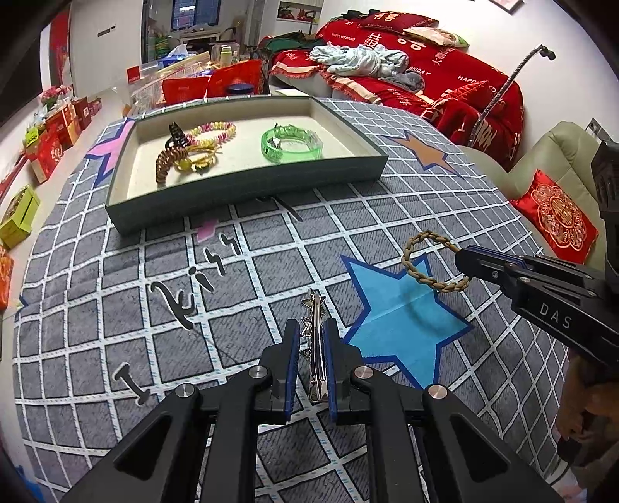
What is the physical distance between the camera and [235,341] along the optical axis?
0.14 m

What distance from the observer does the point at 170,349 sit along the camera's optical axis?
0.13 metres

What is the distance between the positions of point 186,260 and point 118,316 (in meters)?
0.07

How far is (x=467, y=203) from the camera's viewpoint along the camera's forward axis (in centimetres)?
29.7

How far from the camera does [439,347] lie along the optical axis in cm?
16.2

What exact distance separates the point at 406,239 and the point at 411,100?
1247 millimetres

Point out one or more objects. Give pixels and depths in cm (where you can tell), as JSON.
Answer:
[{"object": "silver spiked hair clip", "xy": [315, 337]}, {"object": "grey checked cloth", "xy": [115, 310], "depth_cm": 13.0}]

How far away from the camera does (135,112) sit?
0.48 meters

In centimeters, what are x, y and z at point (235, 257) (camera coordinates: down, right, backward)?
(-0.6, -5.8, -17.5)

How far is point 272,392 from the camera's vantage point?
69 mm

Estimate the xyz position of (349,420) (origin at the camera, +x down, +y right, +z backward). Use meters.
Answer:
(0.049, 0.012, -0.063)

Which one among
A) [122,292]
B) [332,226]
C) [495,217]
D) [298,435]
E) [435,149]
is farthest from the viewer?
[435,149]

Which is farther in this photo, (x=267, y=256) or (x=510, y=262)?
(x=267, y=256)

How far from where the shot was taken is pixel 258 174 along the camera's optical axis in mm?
191

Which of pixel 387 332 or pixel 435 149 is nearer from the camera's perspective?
pixel 387 332

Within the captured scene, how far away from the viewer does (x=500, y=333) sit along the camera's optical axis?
17.9 cm

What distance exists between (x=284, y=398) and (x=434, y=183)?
34.3 centimetres

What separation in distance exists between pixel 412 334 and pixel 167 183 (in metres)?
0.27
